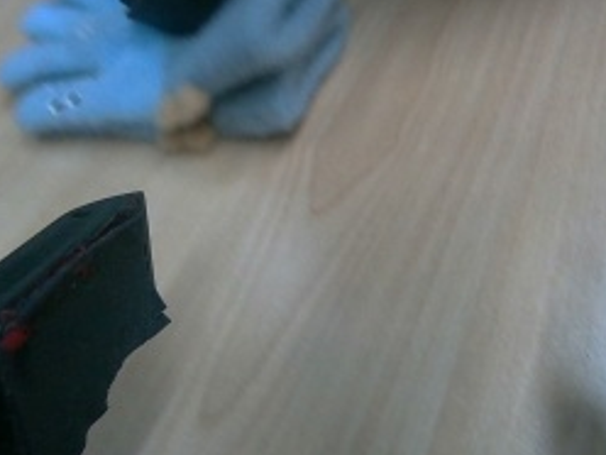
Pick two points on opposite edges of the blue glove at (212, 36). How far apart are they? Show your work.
Actual size ≈ 12.1 cm
Edges: (22, 20), (341, 48)
Size in pixels = √((341 - 22)² + (48 - 20)²) = 320 px
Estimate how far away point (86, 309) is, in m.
0.074
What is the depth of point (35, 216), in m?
0.161
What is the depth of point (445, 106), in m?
0.167
